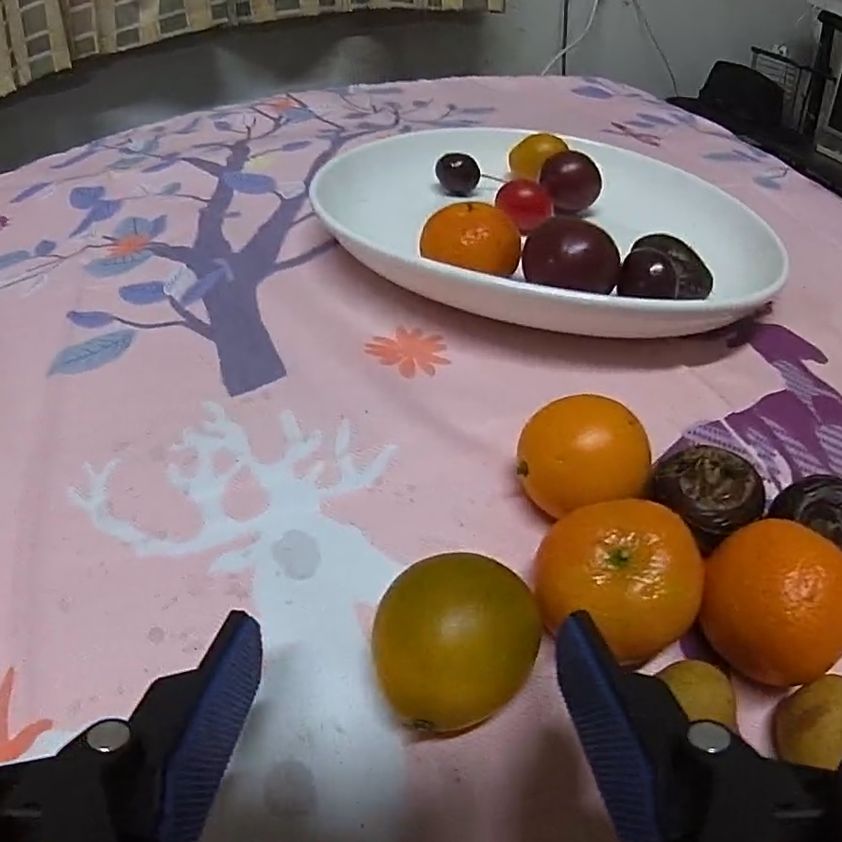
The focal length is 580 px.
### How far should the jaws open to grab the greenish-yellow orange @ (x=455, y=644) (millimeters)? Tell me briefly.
The true width of the greenish-yellow orange @ (x=455, y=644) is 39 mm.

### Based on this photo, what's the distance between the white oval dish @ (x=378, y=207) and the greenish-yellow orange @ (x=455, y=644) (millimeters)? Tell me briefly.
Going straight from the white oval dish @ (x=378, y=207) to the greenish-yellow orange @ (x=455, y=644) covers 268 mm.

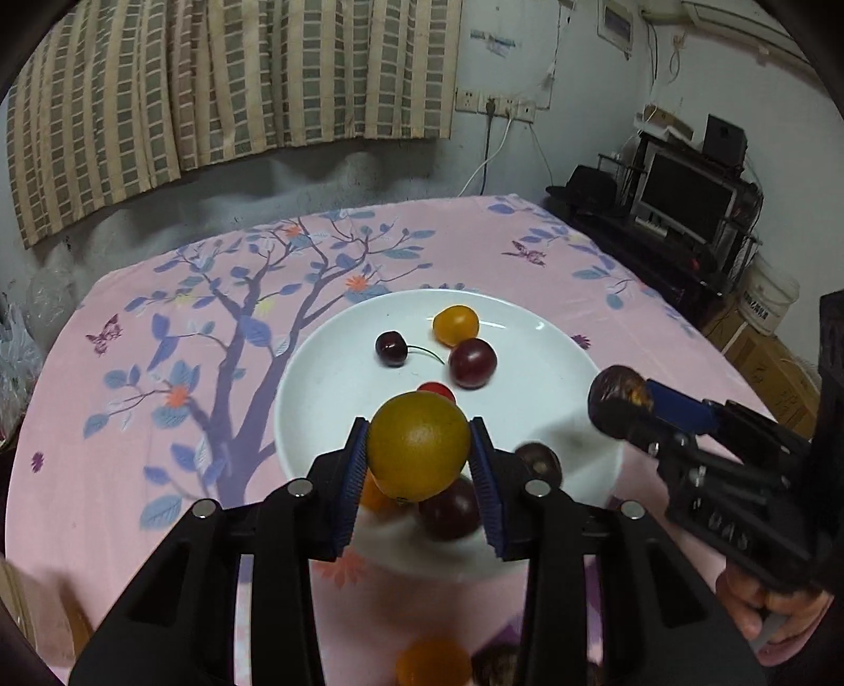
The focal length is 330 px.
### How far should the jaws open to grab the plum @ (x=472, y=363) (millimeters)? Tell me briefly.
The true width of the plum @ (x=472, y=363) is 38 mm.

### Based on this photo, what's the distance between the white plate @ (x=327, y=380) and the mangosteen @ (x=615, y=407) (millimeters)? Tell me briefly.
Going straight from the white plate @ (x=327, y=380) to the mangosteen @ (x=615, y=407) covers 205 mm.

